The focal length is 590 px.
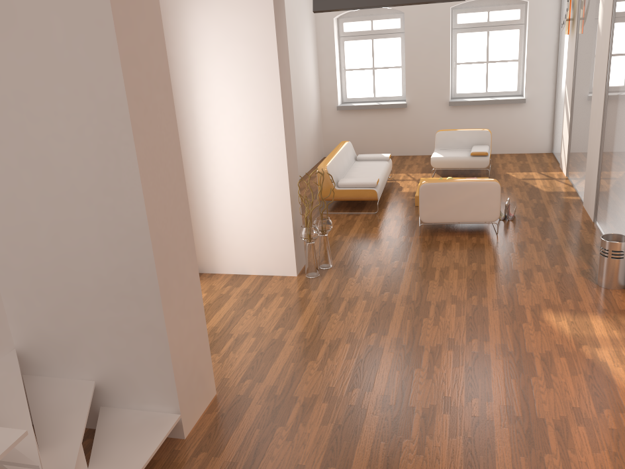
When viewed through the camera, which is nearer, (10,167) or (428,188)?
(10,167)

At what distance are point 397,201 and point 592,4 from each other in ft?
11.5

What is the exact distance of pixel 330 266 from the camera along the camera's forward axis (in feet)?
20.4

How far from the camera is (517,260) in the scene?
607cm

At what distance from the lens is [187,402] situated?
374cm

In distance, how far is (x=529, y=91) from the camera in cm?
1044

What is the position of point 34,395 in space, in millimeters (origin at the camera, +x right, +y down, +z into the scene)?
(-1719, 996, 3633)

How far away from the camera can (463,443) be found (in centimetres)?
349

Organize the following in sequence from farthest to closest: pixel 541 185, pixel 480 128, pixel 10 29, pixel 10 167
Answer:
1. pixel 480 128
2. pixel 541 185
3. pixel 10 167
4. pixel 10 29

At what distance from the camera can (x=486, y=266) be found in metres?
5.97

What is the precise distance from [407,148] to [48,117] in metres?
8.82

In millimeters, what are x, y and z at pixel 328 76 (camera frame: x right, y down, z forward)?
(298, -3021, 11238)

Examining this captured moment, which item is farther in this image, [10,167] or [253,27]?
[253,27]

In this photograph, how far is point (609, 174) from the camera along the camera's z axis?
20.7 feet

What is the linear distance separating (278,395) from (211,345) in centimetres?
97

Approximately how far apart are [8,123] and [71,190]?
1.61 ft

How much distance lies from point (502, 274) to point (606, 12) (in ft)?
10.6

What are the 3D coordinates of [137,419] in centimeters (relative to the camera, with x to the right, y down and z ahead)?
(-108, 115, 364)

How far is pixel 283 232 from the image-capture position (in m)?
5.96

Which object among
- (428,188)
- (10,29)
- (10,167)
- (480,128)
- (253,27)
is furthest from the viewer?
(480,128)

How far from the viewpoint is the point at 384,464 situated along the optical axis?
3369 millimetres

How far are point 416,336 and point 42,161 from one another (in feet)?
9.87

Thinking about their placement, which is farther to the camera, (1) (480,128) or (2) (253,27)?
(1) (480,128)
